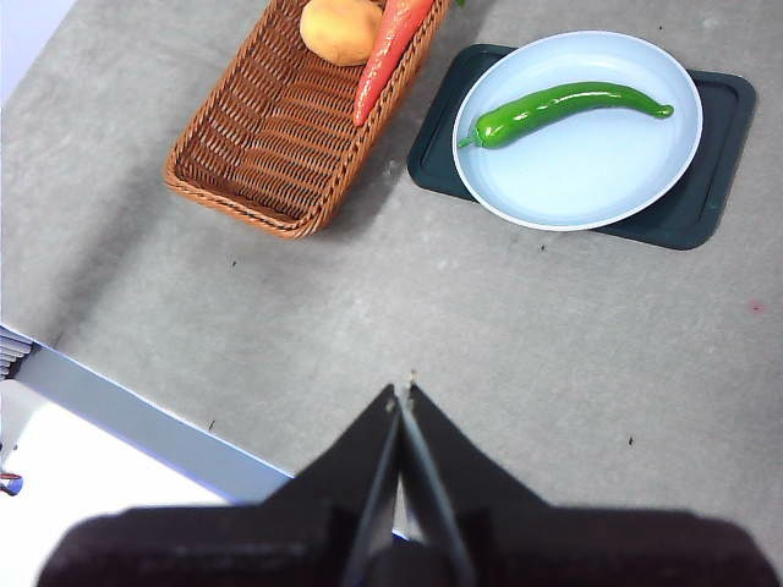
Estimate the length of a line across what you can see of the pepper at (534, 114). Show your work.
Real size ~ 14.4 cm
Opposite edges: (473, 126), (646, 95)
Size in the image = sqrt((646 - 473)**2 + (126 - 95)**2) = 176 px
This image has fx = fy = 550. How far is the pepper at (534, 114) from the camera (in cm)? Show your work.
Depth = focal length * real size / size in the image = 550 * 14.4 / 176 = 45.0 cm
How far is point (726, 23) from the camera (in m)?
0.491
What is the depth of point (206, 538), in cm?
5.4
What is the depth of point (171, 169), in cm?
54.0
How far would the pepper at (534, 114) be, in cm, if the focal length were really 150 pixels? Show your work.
Depth = focal length * real size / size in the image = 150 * 14.4 / 176 = 12.3 cm
